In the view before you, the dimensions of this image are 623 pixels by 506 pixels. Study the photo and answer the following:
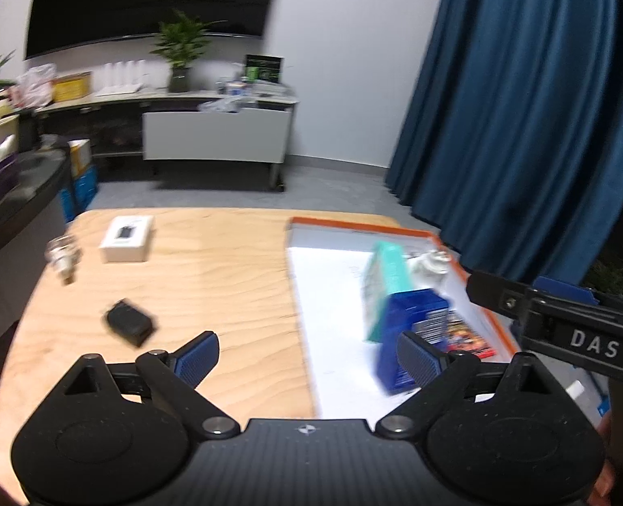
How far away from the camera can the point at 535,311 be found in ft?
0.314

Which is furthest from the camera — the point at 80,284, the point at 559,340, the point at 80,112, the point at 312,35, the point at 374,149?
the point at 374,149

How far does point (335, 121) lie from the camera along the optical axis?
1628 millimetres

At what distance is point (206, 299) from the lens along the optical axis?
0.311 meters

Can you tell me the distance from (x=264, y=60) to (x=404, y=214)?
106.4 cm

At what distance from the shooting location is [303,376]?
10.18 inches

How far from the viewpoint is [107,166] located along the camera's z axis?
1307 mm

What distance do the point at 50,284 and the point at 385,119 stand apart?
1.792 meters

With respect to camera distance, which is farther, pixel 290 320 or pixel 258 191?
pixel 258 191

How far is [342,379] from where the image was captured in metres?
0.261

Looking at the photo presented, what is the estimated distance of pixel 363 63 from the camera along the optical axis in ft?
4.640

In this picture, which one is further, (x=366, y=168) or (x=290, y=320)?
(x=366, y=168)

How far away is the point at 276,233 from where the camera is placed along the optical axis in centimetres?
44.2

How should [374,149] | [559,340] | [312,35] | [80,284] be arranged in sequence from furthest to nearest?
[374,149], [312,35], [80,284], [559,340]

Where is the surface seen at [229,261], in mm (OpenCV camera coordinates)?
(-103, 10, 371)

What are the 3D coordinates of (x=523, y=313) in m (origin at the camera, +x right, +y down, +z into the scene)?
(0.093, 0.025, 0.107)

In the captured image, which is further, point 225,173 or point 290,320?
point 225,173

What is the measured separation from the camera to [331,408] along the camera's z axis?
234mm

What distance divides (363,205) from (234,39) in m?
1.104

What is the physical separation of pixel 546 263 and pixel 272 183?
4.038ft

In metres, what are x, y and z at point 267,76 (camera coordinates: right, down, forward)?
(-0.216, -0.877, 1.306)

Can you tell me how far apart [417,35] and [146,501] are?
1923mm

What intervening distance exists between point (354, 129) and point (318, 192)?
507 mm
